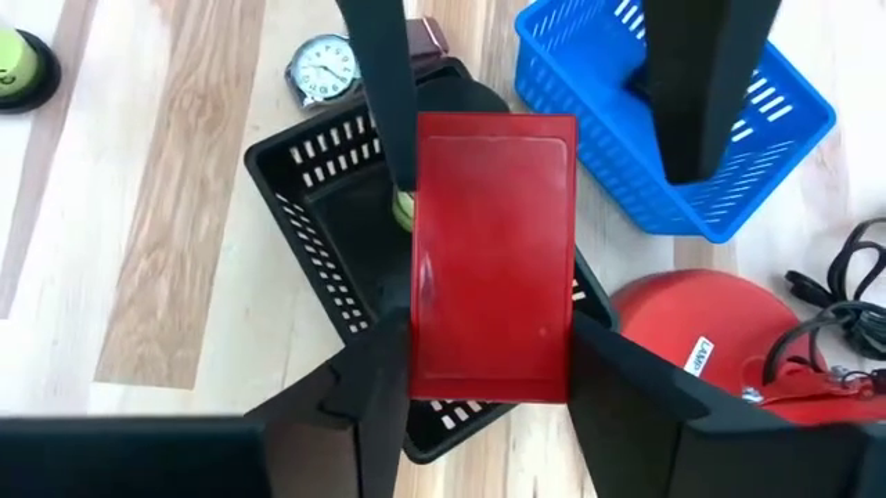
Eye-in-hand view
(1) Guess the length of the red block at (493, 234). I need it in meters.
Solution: 0.061 m
